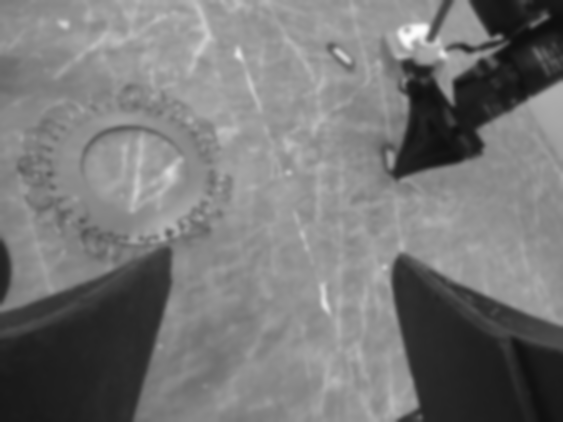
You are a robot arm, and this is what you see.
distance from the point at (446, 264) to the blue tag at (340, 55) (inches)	12.4
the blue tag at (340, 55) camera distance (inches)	20.8
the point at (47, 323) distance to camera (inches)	3.1
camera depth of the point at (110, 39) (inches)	15.2
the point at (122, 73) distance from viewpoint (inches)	14.7
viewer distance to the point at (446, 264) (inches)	17.2
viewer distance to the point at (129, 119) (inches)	13.8
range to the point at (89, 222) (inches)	11.7
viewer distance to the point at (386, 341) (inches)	14.2
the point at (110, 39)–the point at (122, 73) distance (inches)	1.7
